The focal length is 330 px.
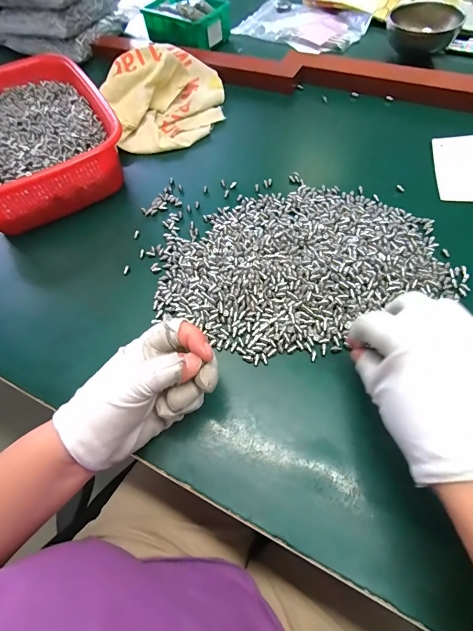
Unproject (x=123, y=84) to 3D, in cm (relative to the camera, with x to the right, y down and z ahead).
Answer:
(-16.1, -32.9, 47.0)

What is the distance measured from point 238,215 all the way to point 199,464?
0.270 m

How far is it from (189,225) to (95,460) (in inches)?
10.42

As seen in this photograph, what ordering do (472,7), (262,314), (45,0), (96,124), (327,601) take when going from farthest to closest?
(472,7)
(45,0)
(96,124)
(327,601)
(262,314)

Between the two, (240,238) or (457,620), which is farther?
(240,238)

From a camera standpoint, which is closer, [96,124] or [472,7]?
[96,124]

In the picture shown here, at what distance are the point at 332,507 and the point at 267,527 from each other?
4.9cm

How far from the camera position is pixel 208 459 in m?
0.257

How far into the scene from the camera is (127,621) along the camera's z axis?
206mm

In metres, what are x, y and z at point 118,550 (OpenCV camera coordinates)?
(-0.099, 0.196, 0.275)

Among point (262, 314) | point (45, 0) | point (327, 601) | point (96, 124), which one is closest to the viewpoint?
point (262, 314)

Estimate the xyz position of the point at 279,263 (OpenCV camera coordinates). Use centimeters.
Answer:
(4.3, -5.3, 33.4)

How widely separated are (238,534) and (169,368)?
32.0cm

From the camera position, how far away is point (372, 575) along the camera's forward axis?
8.54 inches

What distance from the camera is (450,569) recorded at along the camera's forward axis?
0.712 ft

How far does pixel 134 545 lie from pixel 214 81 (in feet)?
2.166

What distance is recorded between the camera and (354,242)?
13.46 inches

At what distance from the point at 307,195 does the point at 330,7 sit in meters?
0.514

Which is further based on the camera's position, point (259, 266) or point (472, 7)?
point (472, 7)

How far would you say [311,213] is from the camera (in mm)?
380

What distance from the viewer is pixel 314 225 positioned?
36.4 centimetres

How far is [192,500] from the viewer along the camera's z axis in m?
0.410

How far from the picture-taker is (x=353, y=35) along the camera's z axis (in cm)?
58.2
